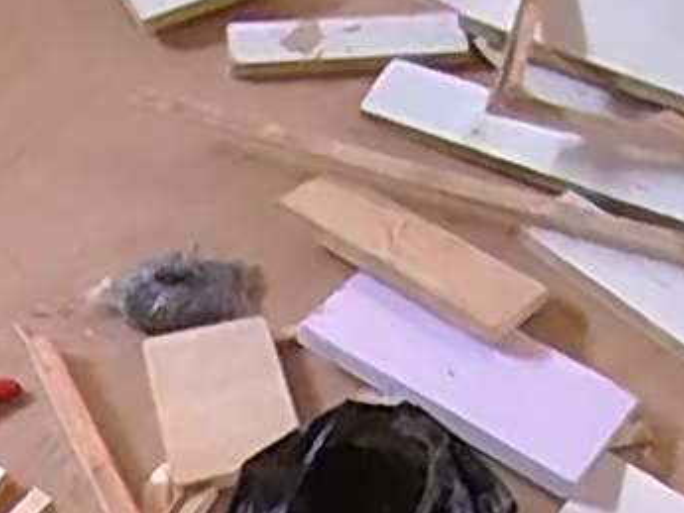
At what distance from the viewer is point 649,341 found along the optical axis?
94.4 cm

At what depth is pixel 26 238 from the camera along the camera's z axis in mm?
1010

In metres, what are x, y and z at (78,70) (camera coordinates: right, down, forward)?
(-0.226, -0.160, 1.117)

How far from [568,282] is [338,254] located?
16.8cm

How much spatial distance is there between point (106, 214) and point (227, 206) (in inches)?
3.87

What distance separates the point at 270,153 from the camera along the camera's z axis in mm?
1028

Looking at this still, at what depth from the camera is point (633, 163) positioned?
1.02m

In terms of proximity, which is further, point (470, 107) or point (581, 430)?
point (470, 107)

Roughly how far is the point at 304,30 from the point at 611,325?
37.3cm

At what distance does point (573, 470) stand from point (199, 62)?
0.48 metres

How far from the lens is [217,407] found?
0.89 m

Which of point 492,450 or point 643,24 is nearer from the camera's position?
point 492,450

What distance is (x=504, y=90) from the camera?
1020 millimetres

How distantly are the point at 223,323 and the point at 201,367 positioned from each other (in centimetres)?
4.1

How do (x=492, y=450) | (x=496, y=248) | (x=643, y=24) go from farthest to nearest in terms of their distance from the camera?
1. (x=643, y=24)
2. (x=496, y=248)
3. (x=492, y=450)

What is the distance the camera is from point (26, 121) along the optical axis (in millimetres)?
1093

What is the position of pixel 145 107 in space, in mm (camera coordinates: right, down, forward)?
(-161, -122, 1071)

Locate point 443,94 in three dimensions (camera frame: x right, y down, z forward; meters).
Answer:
(0.080, -0.130, 1.056)

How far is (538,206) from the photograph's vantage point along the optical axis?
1.00 metres

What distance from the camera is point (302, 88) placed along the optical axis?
3.505 feet

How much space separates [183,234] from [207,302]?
69mm

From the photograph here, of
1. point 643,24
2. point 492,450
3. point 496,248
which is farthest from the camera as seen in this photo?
point 643,24
